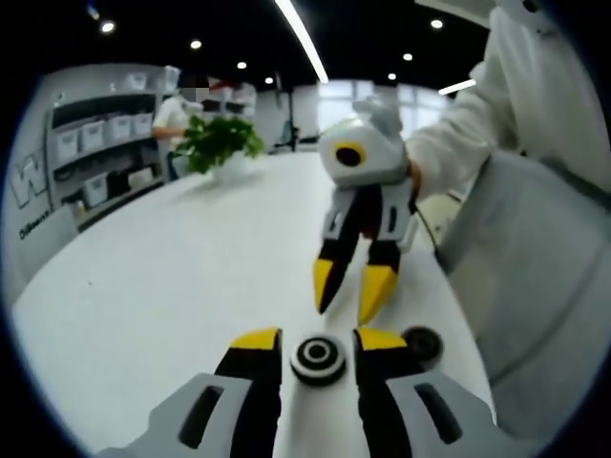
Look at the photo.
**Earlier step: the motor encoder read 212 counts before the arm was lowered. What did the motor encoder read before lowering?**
212 counts

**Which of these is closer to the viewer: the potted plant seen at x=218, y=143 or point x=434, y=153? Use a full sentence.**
The nearer to the camera, of the potted plant seen at x=218, y=143 and point x=434, y=153, is point x=434, y=153.

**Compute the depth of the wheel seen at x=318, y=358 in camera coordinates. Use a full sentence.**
The wheel seen at x=318, y=358 appears at a camera distance of 128 mm.

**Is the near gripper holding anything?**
Its open fingers are on either side of a round black and silver part, but it doesn't clearly have a grip on it.

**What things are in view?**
Table, two grippers, round black parts, leafy plant, shelves, bins, a person

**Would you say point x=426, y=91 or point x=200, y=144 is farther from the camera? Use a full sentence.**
Checking point x=426, y=91 against point x=200, y=144, the farther from the camera turns out to be point x=426, y=91.

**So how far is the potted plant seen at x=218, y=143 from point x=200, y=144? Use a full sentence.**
The segment joining the potted plant seen at x=218, y=143 and point x=200, y=144 has a length of 73 mm.

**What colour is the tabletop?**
The tabletop is white.

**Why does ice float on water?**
Ice floats because it is less dense than liquid water.

